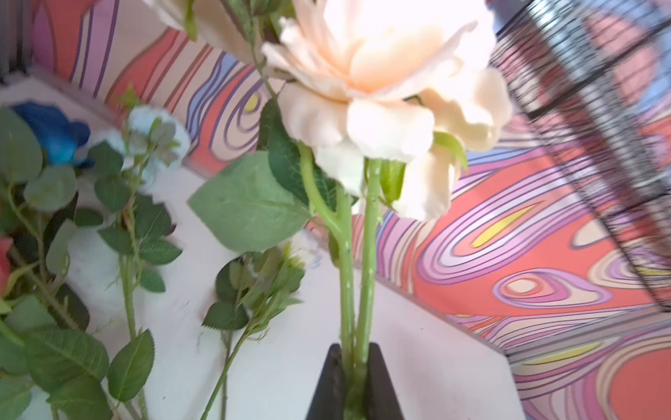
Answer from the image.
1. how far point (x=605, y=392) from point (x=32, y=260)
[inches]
40.5 inches.
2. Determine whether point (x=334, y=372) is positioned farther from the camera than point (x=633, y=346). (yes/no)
No.
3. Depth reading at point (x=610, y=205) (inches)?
17.6 inches.
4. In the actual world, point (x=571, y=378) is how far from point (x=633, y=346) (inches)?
6.1 inches.
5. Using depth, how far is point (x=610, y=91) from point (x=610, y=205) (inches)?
9.1 inches.
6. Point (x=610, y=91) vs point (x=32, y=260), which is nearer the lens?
Point (x=32, y=260).
